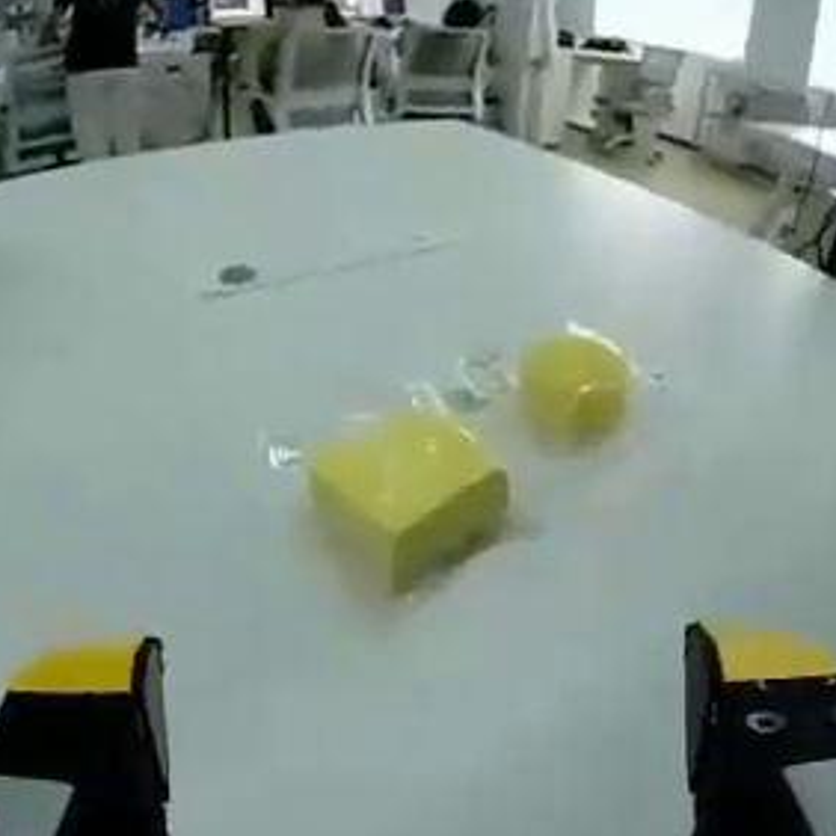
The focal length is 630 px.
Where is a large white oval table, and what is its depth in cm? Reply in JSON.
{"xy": [57, 404], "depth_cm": 40.7}
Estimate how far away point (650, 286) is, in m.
0.65
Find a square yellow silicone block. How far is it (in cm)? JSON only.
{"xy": [407, 490], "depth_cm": 31.5}
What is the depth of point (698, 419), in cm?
44.9
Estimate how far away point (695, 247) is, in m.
0.77
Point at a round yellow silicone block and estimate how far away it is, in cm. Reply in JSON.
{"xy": [579, 377], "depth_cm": 42.1}
